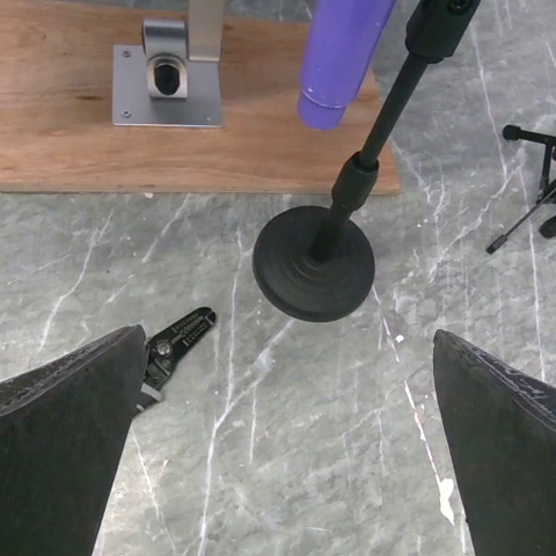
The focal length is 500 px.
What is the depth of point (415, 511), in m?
0.385
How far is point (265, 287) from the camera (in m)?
0.426
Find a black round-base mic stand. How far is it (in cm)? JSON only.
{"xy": [313, 251], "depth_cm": 42.8}
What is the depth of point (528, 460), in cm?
8.5
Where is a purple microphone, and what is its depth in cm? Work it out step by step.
Pixel: (339, 51)
Edge pixels: (307, 44), (368, 69)
Size in the image = sqrt((368 - 307)^2 + (69 - 44)^2) = 66 px
Physical size ≈ 3.0 cm
Depth = focal length * physical size / size in the image = 500 * 3.0 / 66 = 22.7 cm
